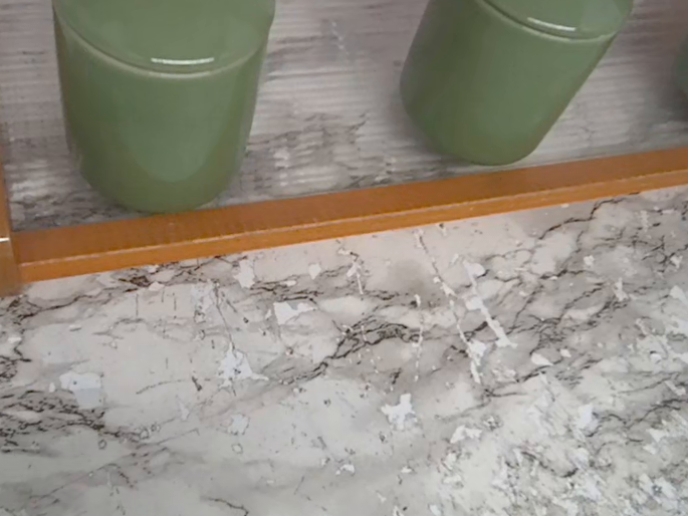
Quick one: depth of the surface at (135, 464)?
23.2 centimetres.

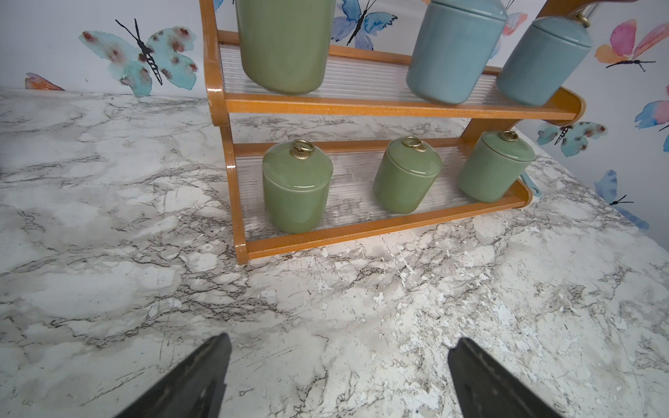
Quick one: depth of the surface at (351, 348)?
23.5 centimetres.

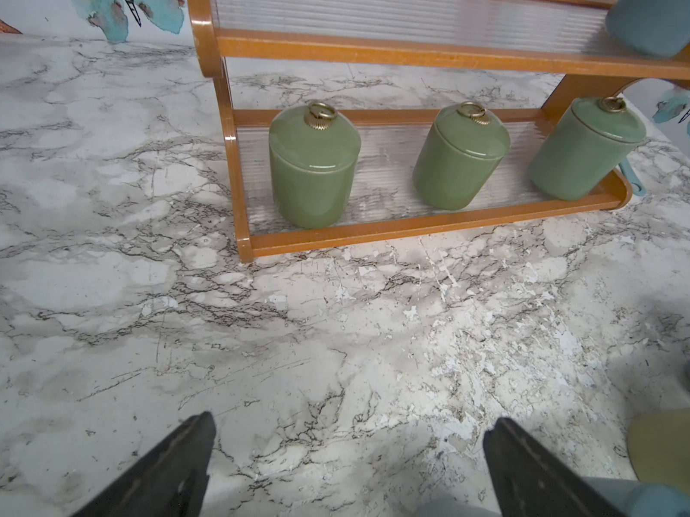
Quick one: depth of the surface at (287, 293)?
26.5 centimetres.

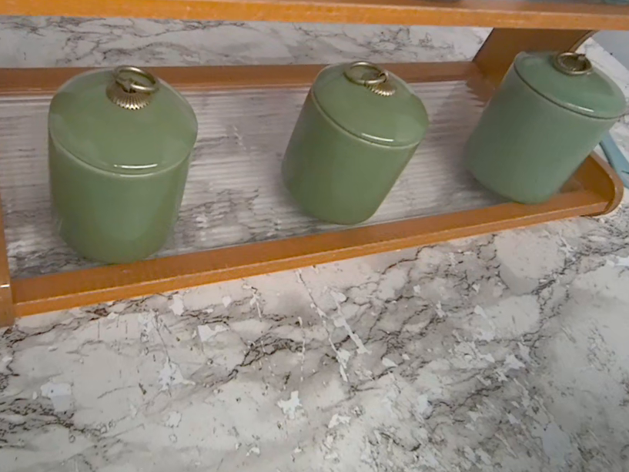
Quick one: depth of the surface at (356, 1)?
25.1 centimetres.

